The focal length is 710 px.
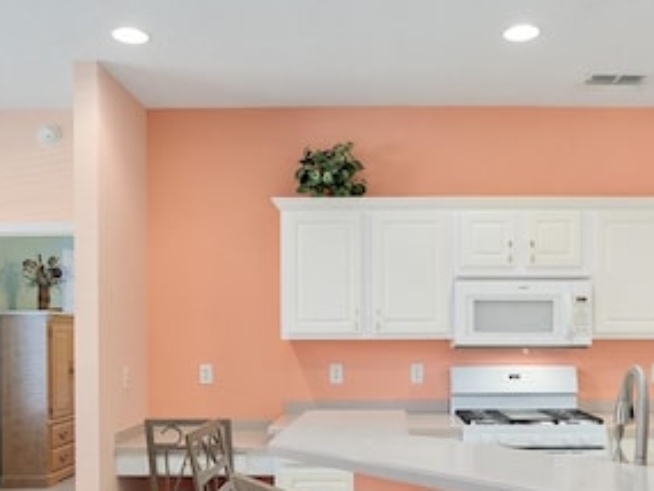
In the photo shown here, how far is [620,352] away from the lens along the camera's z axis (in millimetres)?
4096

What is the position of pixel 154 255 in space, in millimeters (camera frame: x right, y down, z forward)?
(-1039, 82, 4414)

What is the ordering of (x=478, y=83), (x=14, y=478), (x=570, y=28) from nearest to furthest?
(x=570, y=28) → (x=478, y=83) → (x=14, y=478)

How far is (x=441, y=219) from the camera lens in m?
3.97

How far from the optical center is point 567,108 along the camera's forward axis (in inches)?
171

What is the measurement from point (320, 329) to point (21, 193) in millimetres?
2057

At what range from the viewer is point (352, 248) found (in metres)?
3.98

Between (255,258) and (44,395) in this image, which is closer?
(255,258)

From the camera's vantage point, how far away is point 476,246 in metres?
3.93

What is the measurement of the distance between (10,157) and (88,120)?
112 centimetres

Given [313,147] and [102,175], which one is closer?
[102,175]

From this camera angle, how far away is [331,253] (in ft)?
13.1

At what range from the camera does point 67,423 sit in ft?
21.9

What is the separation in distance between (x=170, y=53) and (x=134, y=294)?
1360 mm

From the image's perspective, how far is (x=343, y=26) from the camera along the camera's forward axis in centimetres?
328

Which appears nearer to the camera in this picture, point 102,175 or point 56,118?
point 102,175

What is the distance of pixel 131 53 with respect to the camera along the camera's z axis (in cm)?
365

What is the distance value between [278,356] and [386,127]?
1539 mm

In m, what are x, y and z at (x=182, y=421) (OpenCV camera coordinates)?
(-0.76, 0.94, 3.70)

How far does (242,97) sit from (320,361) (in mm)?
1609

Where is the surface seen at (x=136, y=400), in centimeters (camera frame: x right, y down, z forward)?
(-110, 91, 411)

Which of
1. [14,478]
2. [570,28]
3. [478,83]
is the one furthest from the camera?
[14,478]

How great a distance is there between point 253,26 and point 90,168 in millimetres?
1102
